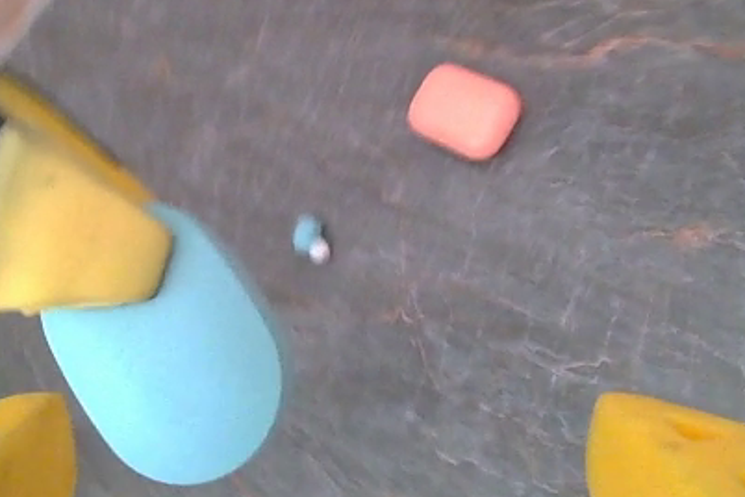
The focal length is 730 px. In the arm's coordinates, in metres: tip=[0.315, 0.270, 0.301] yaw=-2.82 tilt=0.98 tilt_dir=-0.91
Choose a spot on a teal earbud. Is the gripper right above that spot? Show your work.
Teal earbud: pixel (312, 240)
Where the gripper would land: (608, 477)
Offset right in the image ~ -0.143 m
Offset up in the image ~ 0.129 m
Image right, in the arm's axes = (cos(yaw), sin(yaw)) = (cos(-2.82), sin(-2.82)) = (-0.949, -0.316)
Image up, in the arm's axes = (-sin(yaw), cos(yaw)) = (0.316, -0.949)
Move = offset right * image right + offset up * image up = -0.143 * (-0.949, -0.316) + 0.129 * (0.316, -0.949) = (0.176, -0.077) m
New position = tip + move = (0.315, 0.270) + (0.176, -0.077) = (0.491, 0.193) m
Length of the move = sqrt(0.176**2 + (-0.077)**2) = 0.192 m
Lined up (within 0.02 m)? 0.192 >= 0.02, so no
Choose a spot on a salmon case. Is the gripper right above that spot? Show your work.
Salmon case: pixel (466, 108)
Where the gripper would land: (608, 477)
Offset right in the image ~ -0.043 m
Offset up in the image ~ 0.186 m
Image right, in the arm's axes = (cos(yaw), sin(yaw)) = (cos(-2.82), sin(-2.82)) = (-0.949, -0.316)
Image up, in the arm's axes = (-sin(yaw), cos(yaw)) = (0.316, -0.949)
Move = offset right * image right + offset up * image up = -0.043 * (-0.949, -0.316) + 0.186 * (0.316, -0.949) = (0.100, -0.163) m
New position = tip + move = (0.315, 0.270) + (0.100, -0.163) = (0.415, 0.107) m
Length of the move = sqrt(0.100**2 + (-0.163)**2) = 0.191 m
Lined up (within 0.02 m)? 0.191 >= 0.02, so no
